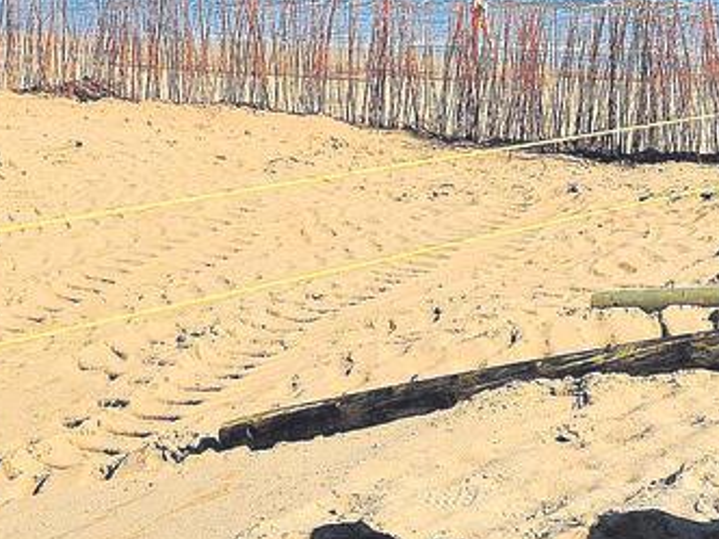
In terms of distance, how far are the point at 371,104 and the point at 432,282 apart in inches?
197

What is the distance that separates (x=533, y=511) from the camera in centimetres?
529

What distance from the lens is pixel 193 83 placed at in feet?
50.3

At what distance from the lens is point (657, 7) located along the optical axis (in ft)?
43.8

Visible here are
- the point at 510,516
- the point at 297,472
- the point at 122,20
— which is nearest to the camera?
the point at 510,516

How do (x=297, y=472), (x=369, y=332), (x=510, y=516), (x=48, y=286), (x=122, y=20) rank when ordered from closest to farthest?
(x=510, y=516) < (x=297, y=472) < (x=369, y=332) < (x=48, y=286) < (x=122, y=20)

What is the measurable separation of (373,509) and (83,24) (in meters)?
14.5

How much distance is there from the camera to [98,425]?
7.71m

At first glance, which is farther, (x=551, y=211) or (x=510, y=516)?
(x=551, y=211)

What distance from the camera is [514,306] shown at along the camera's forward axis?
8.40 meters

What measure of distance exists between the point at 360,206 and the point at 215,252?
4.47 feet

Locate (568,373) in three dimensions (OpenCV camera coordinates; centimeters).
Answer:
(79, 39, 692)

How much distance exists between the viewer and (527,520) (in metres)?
5.22

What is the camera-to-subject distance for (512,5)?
14730 mm

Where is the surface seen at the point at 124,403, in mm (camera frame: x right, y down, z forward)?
(-996, 575, 7940)

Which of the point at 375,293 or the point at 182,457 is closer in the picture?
the point at 182,457

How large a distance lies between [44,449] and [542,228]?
3569 millimetres

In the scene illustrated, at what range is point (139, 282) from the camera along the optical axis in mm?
9946

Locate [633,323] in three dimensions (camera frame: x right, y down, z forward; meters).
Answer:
(1.16, 0.23, 7.78)

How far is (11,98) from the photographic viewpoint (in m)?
15.6

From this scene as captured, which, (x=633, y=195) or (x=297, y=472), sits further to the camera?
(x=633, y=195)

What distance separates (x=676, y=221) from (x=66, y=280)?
335 cm

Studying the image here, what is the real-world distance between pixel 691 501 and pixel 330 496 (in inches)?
48.2
